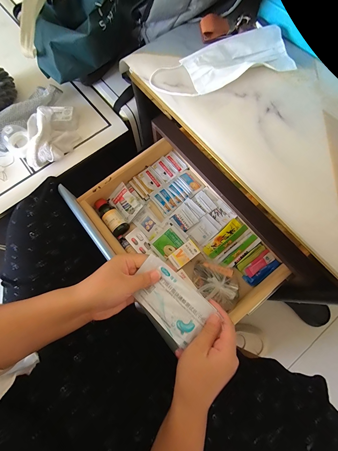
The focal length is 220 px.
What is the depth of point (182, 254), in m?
0.483
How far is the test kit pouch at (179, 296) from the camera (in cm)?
30.0
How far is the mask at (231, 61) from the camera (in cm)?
35.5
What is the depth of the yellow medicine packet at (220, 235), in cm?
51.1
